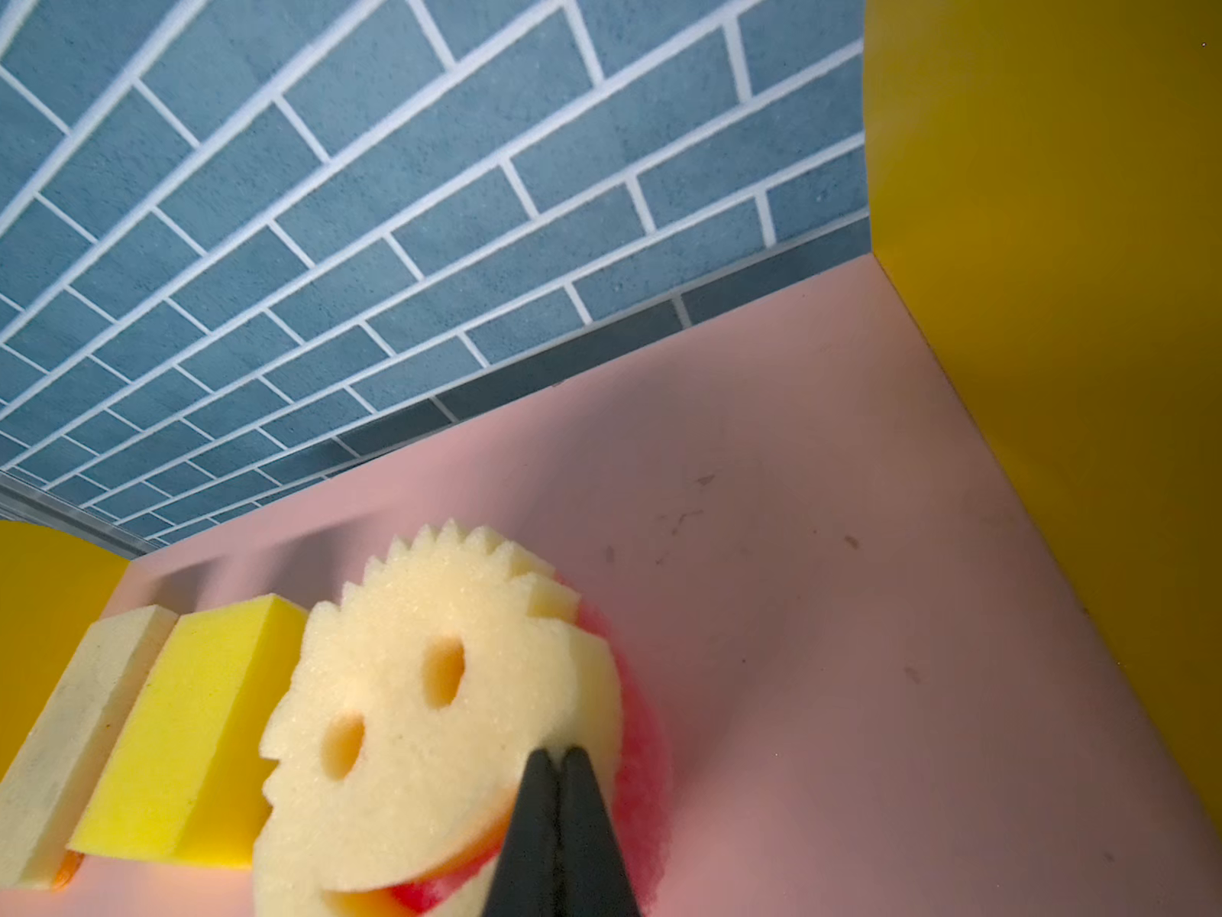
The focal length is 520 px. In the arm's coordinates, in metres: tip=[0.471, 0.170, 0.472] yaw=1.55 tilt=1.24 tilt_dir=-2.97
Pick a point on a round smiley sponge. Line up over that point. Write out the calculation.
Round smiley sponge: at (425, 730)
Going straight down, the gripper lands at: (546, 775)
Offset right in the picture ≈ -0.025 m
Offset up in the picture ≈ 0.009 m
Picture right, in the arm's axes = (cos(yaw), sin(yaw)) = (cos(1.55), sin(1.55)) = (0.021, 1.000)
Picture up, in the arm's axes = (-sin(yaw), cos(yaw)) = (-1.000, 0.021)
Move = offset right × picture right + offset up × picture up = -0.025 × (0.021, 1.000) + 0.009 × (-1.000, 0.021) = (-0.010, -0.025) m
Target = tip + move = (0.471, 0.170) + (-0.010, -0.025) = (0.461, 0.145) m
Distance to move = √((-0.010)² + (-0.025)²) = 0.027 m
Already lined up (within 0.02 m)? 0.027 ≥ 0.02, so no
